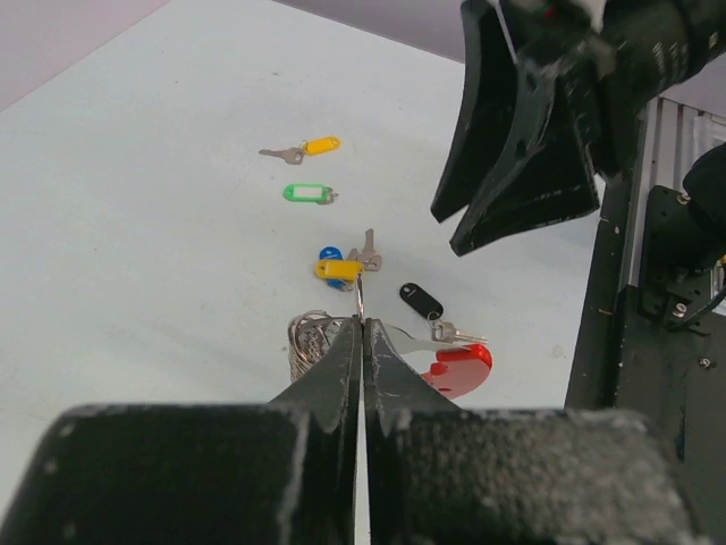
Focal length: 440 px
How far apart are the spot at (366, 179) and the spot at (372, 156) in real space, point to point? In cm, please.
4 centimetres
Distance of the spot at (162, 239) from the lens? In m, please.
0.45 metres
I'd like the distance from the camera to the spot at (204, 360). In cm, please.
38 centimetres
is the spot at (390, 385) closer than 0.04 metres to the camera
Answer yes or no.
no
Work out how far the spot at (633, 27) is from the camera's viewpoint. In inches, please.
7 inches
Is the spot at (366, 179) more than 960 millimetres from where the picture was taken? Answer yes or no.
no
